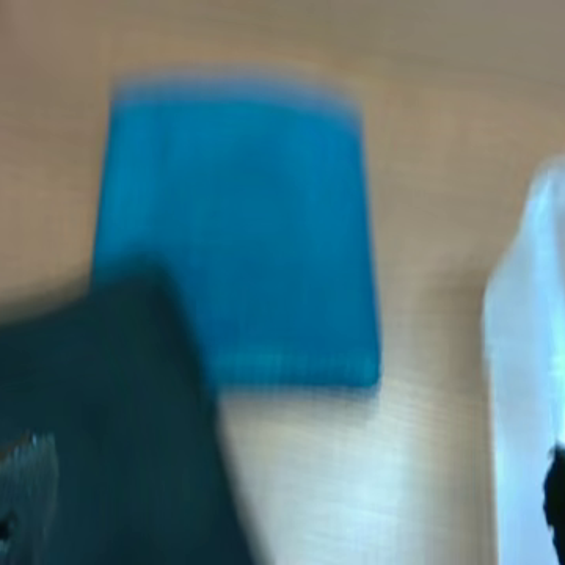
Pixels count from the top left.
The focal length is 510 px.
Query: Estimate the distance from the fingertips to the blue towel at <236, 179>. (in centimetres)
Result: about 35.6 cm
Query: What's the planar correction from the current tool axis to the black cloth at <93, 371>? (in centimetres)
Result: left 13.0 cm, then down 11.9 cm
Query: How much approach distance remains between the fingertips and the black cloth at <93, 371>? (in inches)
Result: about 7.6 in
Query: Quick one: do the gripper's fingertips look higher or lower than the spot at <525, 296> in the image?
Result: lower
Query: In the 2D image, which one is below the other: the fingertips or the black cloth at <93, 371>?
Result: the fingertips
